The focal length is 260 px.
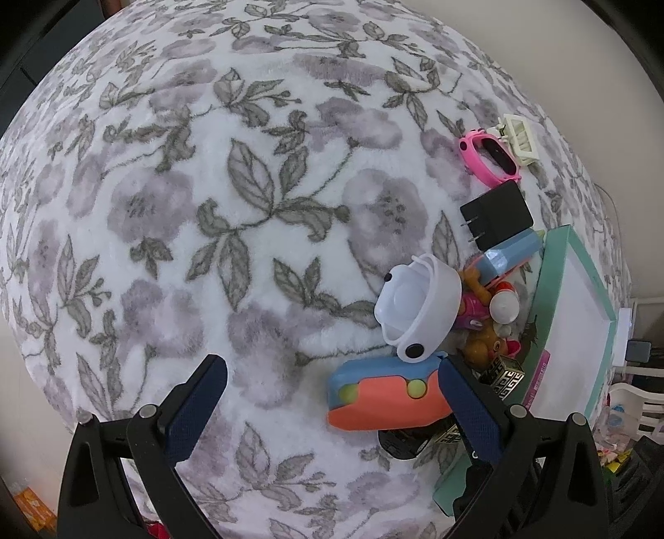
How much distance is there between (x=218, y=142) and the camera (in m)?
0.142

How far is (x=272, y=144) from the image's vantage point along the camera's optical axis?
149 mm

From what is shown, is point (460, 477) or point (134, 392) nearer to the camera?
point (134, 392)

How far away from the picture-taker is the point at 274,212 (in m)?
0.148

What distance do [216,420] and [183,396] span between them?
0.077 m

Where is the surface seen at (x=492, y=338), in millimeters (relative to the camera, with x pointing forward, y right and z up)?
(138, 104, -35)

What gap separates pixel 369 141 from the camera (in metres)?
0.162

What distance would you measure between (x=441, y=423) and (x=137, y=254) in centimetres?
21.9

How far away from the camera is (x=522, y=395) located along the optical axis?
14.3cm

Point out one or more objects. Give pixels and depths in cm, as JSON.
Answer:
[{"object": "blue-and-orange toy", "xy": [386, 394], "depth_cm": 12.4}]

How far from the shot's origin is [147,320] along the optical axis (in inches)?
5.08

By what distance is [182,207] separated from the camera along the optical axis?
137 mm

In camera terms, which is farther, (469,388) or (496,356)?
(496,356)

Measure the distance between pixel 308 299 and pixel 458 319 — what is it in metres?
0.092

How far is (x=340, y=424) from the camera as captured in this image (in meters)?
0.126

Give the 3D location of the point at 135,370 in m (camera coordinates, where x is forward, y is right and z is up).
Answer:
(0.125, -0.128, -0.056)

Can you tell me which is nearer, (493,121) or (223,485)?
(223,485)

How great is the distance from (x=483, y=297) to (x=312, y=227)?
118mm
